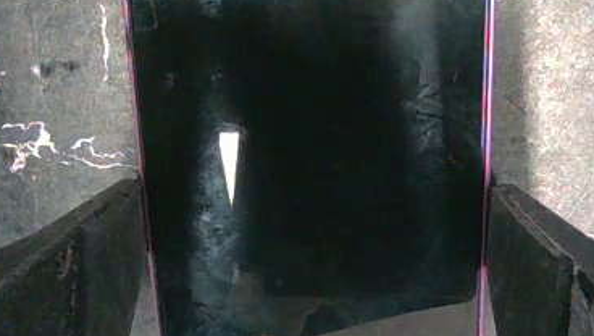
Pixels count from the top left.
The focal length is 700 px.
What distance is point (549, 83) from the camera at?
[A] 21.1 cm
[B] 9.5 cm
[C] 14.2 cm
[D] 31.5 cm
C
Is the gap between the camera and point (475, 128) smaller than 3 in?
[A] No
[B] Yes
A
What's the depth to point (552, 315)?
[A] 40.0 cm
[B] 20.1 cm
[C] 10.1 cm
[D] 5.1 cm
C
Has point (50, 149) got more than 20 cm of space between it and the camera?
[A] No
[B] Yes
A
